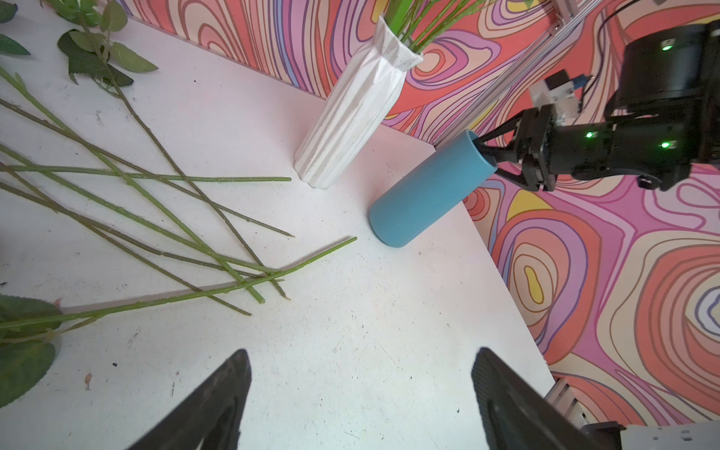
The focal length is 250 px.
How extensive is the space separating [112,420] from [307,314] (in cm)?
17.8

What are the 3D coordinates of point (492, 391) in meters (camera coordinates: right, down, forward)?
(0.042, 0.051, 0.081)

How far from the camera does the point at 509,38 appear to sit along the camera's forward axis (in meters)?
0.66

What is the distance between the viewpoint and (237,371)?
0.09m

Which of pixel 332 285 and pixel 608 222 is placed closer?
pixel 332 285

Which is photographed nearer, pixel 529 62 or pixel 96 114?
pixel 96 114

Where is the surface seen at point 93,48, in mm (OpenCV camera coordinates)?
(-324, -195, 304)

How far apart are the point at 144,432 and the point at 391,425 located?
251 millimetres

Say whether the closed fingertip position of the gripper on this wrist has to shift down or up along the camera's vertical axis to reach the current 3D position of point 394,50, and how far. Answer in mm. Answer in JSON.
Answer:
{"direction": "up", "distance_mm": 233}

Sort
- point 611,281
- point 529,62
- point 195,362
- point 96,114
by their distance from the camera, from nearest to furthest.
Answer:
1. point 195,362
2. point 96,114
3. point 611,281
4. point 529,62

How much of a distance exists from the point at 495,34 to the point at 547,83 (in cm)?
39.4

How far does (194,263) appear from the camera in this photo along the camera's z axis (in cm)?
27.0

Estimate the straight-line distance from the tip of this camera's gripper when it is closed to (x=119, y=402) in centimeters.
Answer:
22.6

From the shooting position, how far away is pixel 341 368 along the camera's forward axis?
12.17 inches

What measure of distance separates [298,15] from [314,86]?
139 millimetres

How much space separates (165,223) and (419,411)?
385 mm

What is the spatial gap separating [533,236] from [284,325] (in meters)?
0.68

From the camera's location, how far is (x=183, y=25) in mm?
438

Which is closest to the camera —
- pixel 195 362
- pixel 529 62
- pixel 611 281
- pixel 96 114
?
pixel 195 362

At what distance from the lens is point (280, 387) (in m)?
0.26

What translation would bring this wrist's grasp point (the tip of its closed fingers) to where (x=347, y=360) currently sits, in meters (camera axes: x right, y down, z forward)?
(-0.018, 0.114, 0.223)

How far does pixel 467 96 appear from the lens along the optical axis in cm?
77.9

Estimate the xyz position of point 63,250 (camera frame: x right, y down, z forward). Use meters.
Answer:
(-0.256, 0.024, 0.216)

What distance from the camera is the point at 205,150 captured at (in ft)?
1.13

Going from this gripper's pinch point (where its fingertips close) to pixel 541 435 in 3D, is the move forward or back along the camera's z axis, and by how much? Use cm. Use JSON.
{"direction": "back", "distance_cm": 3.5}

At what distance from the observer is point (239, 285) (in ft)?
0.91

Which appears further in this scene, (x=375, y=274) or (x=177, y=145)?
(x=375, y=274)
